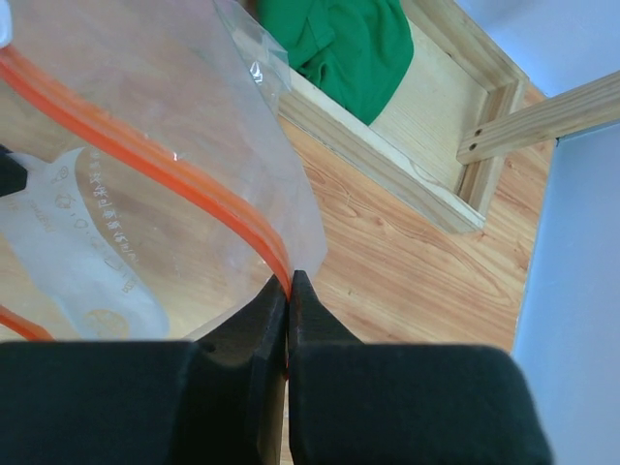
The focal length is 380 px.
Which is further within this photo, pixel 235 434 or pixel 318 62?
pixel 318 62

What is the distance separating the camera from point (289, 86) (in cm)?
33.8

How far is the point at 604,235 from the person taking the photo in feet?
1.727

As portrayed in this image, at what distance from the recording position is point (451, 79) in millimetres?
500

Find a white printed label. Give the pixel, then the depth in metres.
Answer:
(87,252), 0.302 metres

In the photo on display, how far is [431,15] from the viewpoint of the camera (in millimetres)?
461

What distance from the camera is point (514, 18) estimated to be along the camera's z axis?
0.525 metres

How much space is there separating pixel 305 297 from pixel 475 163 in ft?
1.439

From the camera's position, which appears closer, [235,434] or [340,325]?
[235,434]

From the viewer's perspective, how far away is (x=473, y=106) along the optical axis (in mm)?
514

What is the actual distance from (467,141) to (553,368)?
32.8 cm

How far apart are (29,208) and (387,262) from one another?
13.47 inches

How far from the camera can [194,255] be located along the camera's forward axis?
338mm

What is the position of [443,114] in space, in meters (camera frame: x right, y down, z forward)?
(0.177, -0.150, 0.487)

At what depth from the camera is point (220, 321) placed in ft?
1.126

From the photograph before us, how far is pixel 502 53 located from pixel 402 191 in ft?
0.797

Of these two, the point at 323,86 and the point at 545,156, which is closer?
the point at 323,86

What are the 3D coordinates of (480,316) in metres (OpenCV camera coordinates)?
(0.224, 0.112, 0.486)
